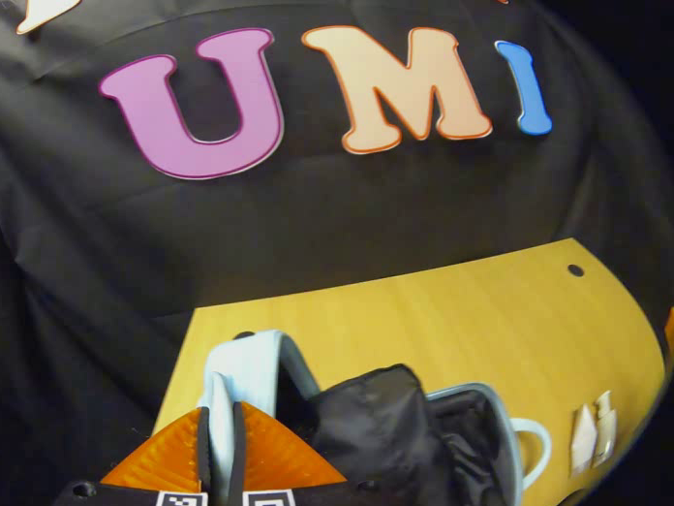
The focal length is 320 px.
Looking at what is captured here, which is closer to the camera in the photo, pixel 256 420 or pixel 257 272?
pixel 256 420

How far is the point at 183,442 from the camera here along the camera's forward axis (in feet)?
0.269

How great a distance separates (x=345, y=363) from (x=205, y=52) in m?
0.476

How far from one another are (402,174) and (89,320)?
0.719 meters

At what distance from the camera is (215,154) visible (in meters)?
0.380

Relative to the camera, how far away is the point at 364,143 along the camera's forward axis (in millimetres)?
417

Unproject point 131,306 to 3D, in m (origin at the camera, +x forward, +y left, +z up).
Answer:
(0.502, 0.399, -0.120)

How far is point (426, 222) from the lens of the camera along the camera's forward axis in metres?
0.512

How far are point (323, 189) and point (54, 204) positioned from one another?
0.449m

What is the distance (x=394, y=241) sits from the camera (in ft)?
1.708

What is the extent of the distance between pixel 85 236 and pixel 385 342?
0.516m

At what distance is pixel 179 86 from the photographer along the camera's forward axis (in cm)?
31.4

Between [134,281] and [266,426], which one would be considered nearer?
[266,426]

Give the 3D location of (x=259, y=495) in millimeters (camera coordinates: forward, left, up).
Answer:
(57, 13, -72)

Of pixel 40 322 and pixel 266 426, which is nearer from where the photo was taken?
pixel 266 426

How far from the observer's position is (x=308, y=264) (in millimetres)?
511

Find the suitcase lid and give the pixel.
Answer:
(237, 373)

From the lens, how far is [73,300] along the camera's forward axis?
474mm
